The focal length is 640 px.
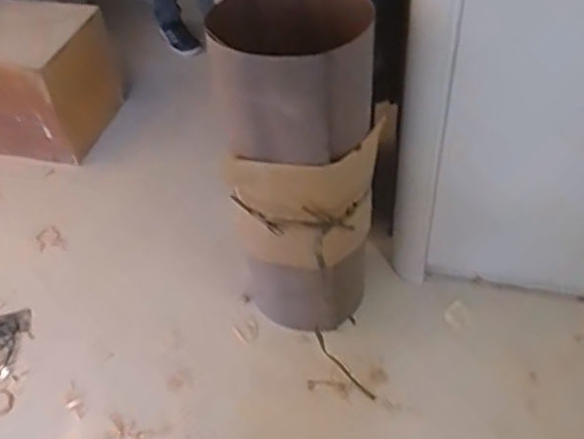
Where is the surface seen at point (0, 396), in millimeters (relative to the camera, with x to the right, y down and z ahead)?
(-749, 454, 1637)

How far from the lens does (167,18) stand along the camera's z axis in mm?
2644

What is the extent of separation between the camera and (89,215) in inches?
83.49

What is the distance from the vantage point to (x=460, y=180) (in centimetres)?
156.2

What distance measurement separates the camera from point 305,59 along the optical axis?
3.558 ft

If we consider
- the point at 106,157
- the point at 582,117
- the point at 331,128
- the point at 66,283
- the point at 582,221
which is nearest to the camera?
the point at 331,128

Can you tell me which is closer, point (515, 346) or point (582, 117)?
point (582, 117)

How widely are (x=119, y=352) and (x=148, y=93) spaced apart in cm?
137.7

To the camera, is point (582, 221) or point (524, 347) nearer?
point (582, 221)

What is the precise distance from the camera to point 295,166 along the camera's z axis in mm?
1269

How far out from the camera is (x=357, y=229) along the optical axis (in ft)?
4.79

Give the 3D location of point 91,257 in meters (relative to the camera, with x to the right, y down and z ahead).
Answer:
(-0.654, 0.122, 2.071)

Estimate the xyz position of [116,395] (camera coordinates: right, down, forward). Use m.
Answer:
(-0.442, 0.443, 1.608)

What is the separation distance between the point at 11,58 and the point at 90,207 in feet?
1.74

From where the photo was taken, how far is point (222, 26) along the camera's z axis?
127.3 cm

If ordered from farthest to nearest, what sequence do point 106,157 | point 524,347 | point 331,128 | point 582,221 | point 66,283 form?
point 106,157, point 66,283, point 524,347, point 582,221, point 331,128

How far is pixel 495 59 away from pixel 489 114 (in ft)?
0.44

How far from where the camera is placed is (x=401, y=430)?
147.3cm

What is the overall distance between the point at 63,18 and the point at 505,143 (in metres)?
1.47

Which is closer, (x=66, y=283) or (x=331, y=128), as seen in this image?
(x=331, y=128)

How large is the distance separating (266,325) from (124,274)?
0.52 meters

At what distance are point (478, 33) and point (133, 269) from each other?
3.951 ft

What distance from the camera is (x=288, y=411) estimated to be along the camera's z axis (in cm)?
154.1
